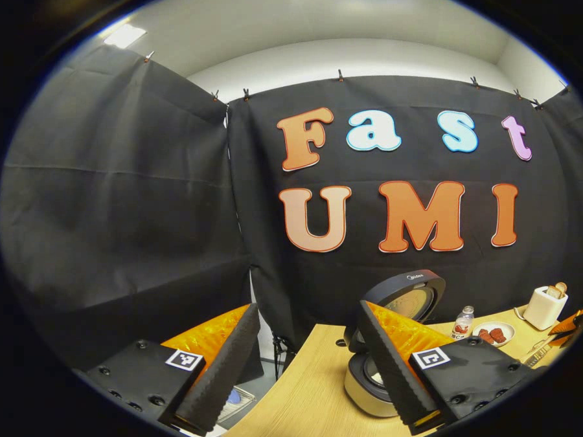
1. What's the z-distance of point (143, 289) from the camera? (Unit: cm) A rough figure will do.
46 cm
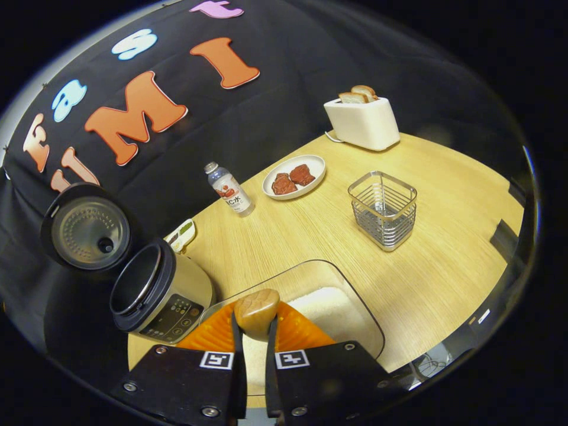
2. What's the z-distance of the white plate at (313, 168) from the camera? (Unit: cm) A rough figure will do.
56 cm
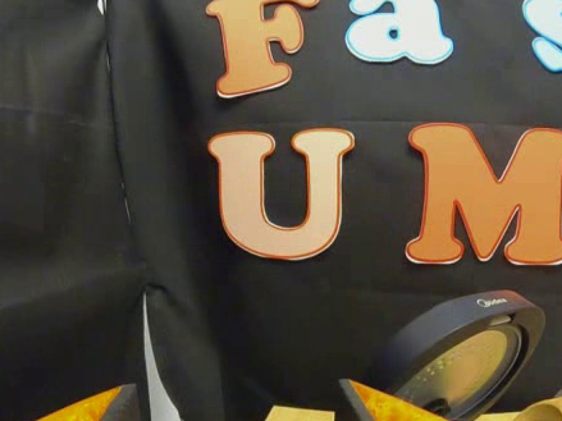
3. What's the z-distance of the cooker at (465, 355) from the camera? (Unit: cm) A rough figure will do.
38 cm
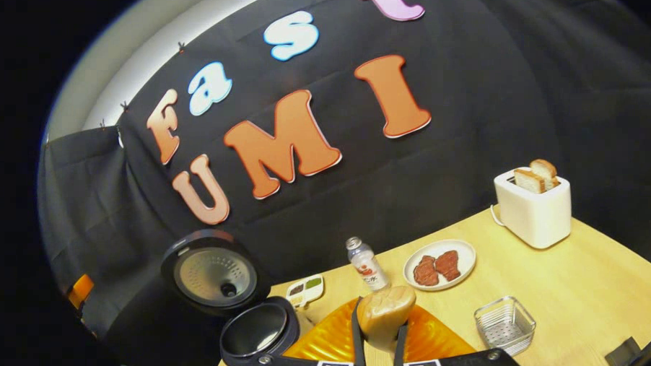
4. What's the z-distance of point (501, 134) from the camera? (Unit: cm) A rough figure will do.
60 cm
